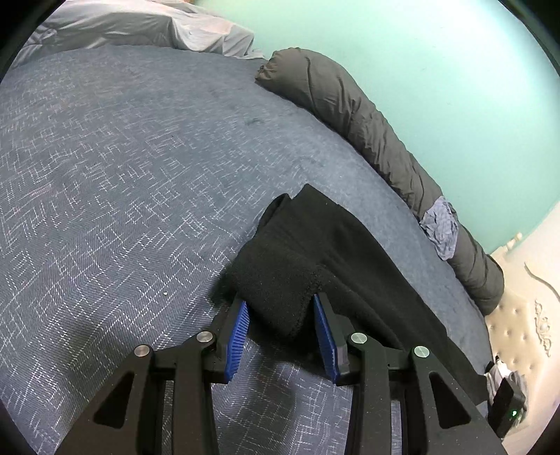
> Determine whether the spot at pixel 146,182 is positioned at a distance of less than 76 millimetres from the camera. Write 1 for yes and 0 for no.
0
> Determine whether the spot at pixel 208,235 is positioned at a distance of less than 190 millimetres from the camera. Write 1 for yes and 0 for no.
1
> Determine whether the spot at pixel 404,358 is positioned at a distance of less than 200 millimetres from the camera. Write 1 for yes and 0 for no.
1
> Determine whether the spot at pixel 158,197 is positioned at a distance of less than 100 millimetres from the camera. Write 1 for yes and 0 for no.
0
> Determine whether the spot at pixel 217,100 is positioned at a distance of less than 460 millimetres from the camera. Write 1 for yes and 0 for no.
1
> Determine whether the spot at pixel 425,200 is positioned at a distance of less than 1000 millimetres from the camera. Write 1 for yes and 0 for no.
1
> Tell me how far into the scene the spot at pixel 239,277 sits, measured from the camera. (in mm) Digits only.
124
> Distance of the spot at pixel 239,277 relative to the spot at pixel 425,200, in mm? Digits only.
900
